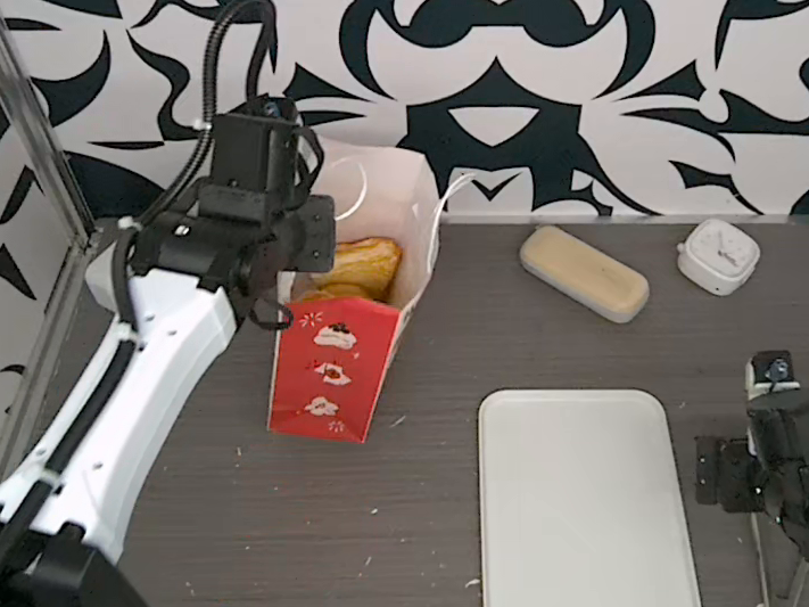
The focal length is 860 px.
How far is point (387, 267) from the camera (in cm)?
98.3
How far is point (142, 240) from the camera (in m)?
0.569
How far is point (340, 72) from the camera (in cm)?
109.9
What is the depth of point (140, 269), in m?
0.555
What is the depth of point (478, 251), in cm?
118.7
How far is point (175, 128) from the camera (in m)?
1.152
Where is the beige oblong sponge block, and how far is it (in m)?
(572, 270), 1.140 m
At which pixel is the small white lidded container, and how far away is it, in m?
(719, 256), 1.148 m
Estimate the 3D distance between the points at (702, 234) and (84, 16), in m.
0.831
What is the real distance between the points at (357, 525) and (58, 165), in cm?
65.4
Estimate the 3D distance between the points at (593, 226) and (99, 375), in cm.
88.7
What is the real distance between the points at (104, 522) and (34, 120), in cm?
81.9
